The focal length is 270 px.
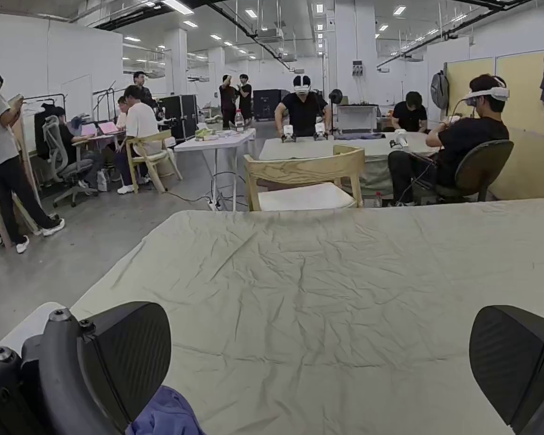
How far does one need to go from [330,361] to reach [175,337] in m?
0.332

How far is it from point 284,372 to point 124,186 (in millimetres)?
3348

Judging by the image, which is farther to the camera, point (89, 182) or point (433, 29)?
point (433, 29)

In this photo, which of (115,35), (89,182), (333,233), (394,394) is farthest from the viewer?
(115,35)

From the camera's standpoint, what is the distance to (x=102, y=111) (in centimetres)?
431.2

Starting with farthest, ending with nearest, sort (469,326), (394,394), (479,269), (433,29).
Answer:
(433,29), (479,269), (469,326), (394,394)

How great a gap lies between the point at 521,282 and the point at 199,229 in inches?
42.31

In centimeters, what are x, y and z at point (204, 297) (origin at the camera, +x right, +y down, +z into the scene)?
(-17.7, 20.7, 66.7)

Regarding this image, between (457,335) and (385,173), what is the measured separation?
167.6 cm

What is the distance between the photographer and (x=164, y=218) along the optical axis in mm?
2374

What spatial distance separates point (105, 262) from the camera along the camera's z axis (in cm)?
173.8

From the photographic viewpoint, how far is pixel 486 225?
767 mm

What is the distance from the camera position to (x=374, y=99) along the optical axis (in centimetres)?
565.9

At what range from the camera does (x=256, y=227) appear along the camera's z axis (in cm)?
100.1

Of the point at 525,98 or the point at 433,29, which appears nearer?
the point at 525,98

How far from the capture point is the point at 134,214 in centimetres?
251.0

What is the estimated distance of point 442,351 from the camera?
41.0 cm

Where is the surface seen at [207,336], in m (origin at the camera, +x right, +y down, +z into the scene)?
(-0.148, 0.262, 0.550)

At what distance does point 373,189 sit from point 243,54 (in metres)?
7.102

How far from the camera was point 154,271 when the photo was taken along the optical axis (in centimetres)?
77.5

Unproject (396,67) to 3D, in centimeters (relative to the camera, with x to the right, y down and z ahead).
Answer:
(335.5, -412.1, 595.9)

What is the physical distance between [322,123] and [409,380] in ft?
8.979

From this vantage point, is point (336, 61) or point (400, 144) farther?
point (336, 61)
